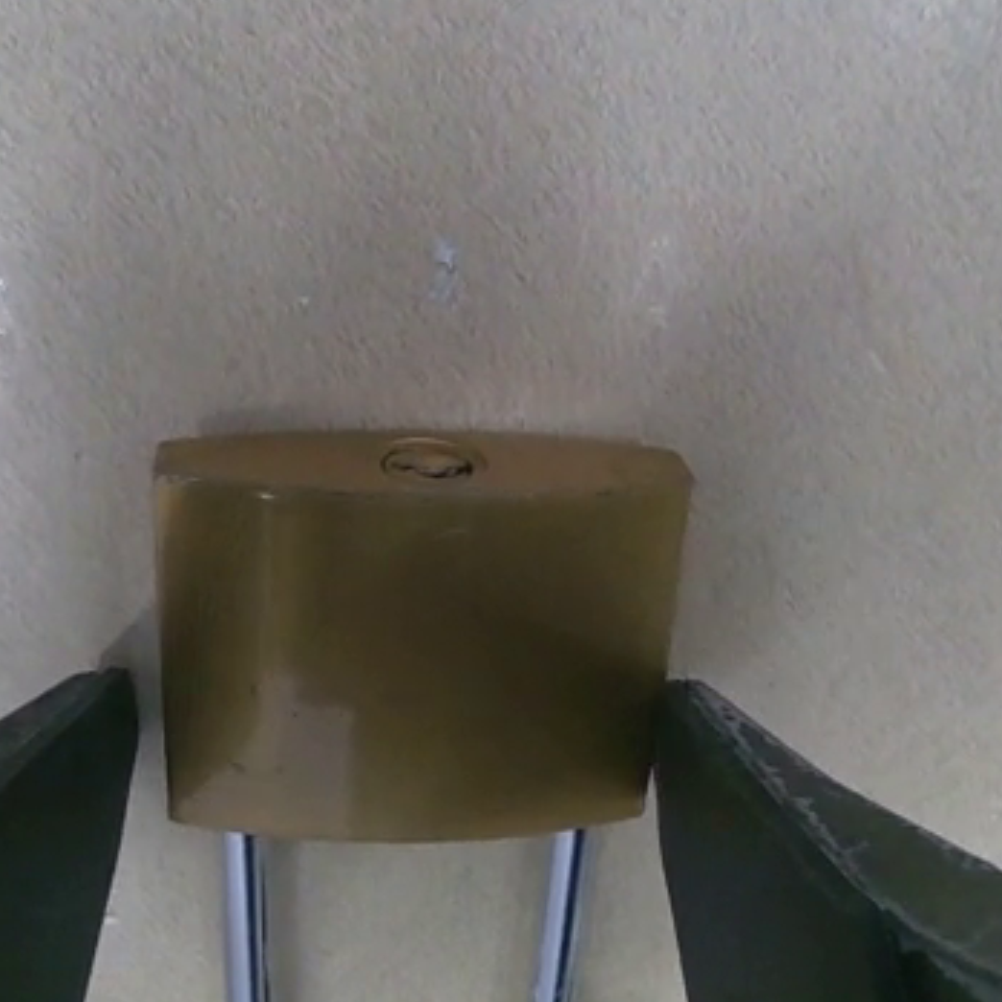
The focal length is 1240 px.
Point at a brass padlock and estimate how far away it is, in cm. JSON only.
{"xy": [413, 580], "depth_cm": 12.5}
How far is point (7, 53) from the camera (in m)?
0.120
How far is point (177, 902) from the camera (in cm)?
16.4
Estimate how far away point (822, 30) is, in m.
0.125
